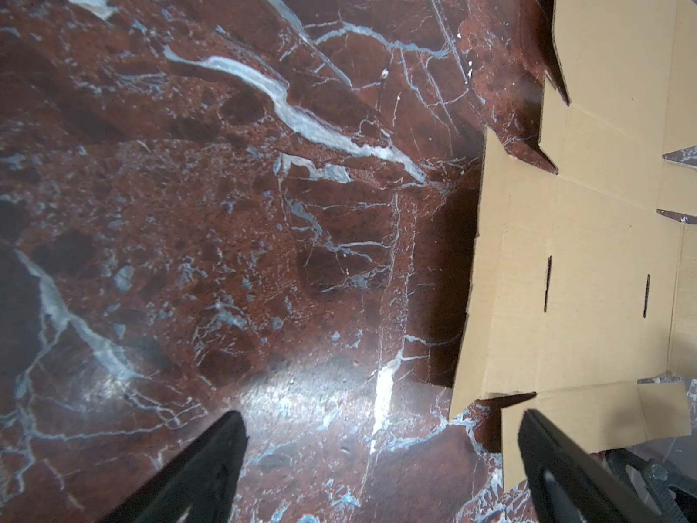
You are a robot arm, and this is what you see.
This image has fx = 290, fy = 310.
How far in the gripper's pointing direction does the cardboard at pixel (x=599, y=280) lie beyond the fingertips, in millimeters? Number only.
146
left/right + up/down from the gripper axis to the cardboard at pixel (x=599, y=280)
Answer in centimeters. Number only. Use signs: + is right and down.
18.0, 3.5
